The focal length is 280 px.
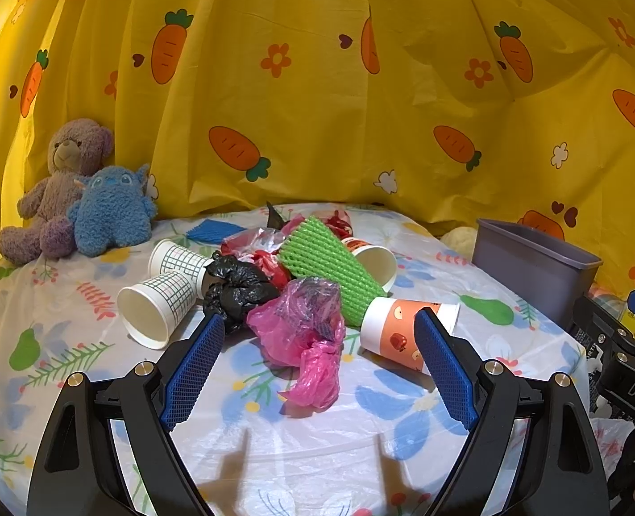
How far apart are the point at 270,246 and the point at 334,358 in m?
0.168

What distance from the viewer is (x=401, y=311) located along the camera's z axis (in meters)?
0.223

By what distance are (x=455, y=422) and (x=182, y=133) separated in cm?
58.1

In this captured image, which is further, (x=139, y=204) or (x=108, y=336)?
(x=139, y=204)

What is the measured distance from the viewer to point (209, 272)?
28.1 centimetres

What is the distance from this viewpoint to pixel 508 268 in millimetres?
355

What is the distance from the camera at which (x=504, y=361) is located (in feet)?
0.736

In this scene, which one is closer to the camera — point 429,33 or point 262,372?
point 262,372

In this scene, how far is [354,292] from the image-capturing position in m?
0.277

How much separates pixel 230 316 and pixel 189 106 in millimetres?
402

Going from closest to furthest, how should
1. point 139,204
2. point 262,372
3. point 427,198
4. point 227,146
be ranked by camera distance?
point 262,372 → point 139,204 → point 227,146 → point 427,198

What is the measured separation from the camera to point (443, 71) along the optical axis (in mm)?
513

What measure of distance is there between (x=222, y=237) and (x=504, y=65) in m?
0.799

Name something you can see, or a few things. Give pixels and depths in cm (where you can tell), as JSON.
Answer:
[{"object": "purple teddy bear", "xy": [62, 181]}, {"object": "crumpled black bag", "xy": [238, 289], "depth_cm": 25.7}, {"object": "green foam net", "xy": [329, 265]}, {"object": "blue plush toy", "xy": [110, 215], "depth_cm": 39.5}, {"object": "grey bin", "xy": [533, 265], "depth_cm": 30.7}, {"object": "pink plastic bag", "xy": [305, 338], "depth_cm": 20.6}]

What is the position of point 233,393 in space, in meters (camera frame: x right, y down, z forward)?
(-0.070, 0.113, 0.198)

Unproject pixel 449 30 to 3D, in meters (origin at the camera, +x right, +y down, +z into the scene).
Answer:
(0.323, -0.545, 0.424)

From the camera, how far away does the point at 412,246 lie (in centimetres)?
47.5

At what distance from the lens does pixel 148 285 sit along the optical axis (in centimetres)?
22.8
